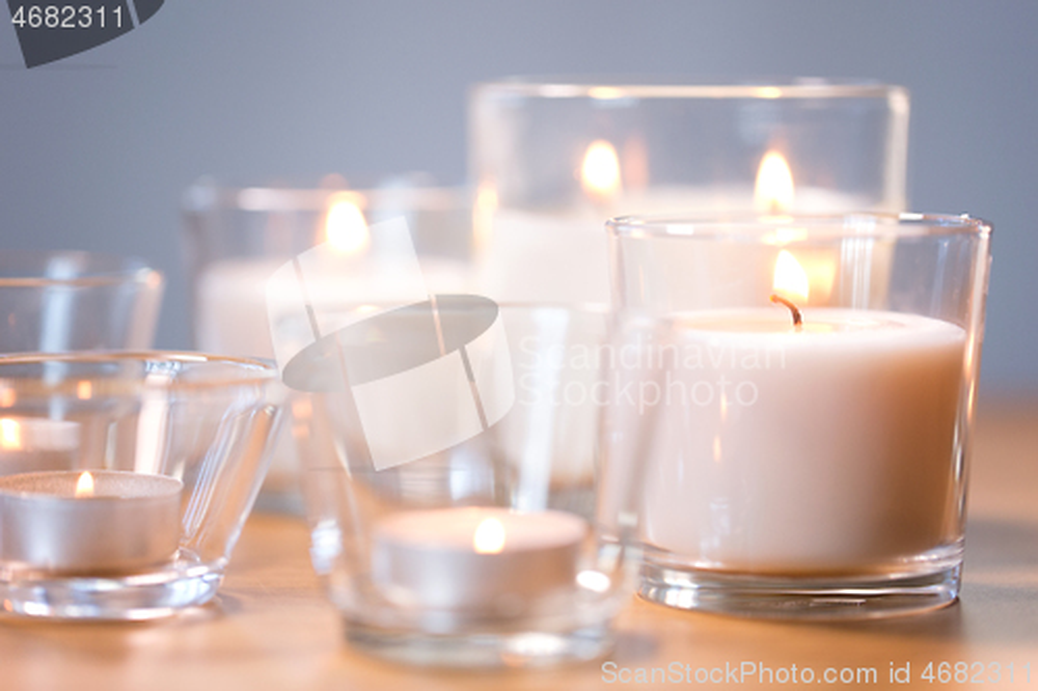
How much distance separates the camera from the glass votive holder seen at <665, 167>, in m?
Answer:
0.534 m
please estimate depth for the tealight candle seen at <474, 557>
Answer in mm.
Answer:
352 mm
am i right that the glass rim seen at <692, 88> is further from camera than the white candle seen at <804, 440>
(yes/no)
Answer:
Yes
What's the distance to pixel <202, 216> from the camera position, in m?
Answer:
0.564 m
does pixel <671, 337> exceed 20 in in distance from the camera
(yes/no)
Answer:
No
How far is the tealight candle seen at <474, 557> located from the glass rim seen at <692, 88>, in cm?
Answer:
21.2 cm
